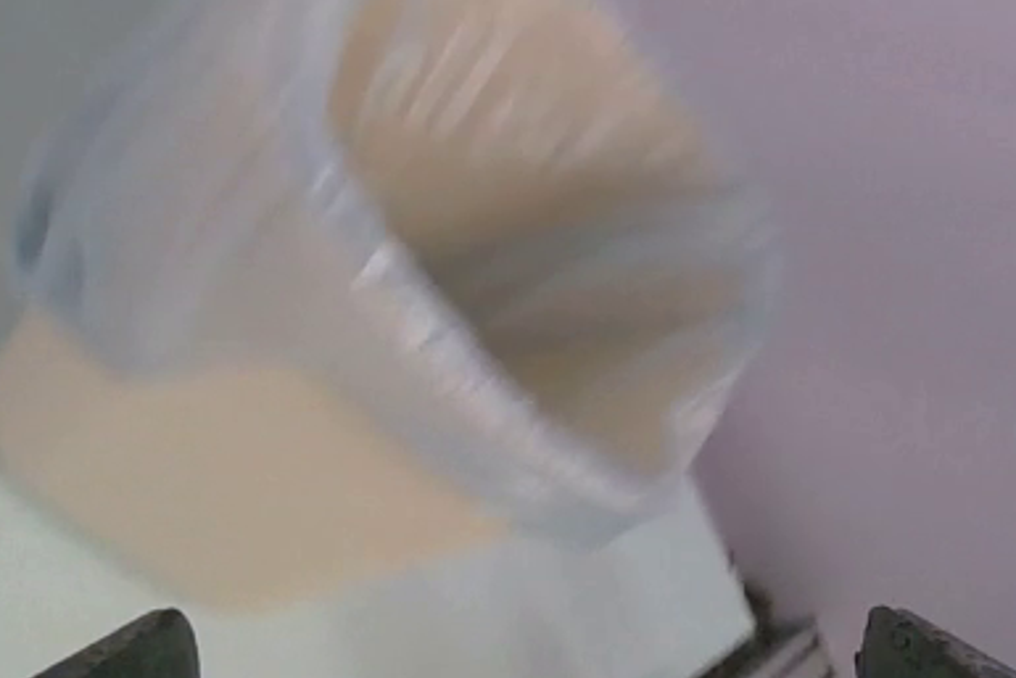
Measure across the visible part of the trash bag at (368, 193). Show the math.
True size ≈ 22.2 cm
Opposite edges: (166, 16), (681, 469)
Apparent size = √((681 - 166)² + (469 - 16)²) = 686 px
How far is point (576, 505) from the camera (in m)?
0.373
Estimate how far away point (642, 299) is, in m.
0.473
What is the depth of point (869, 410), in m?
0.881
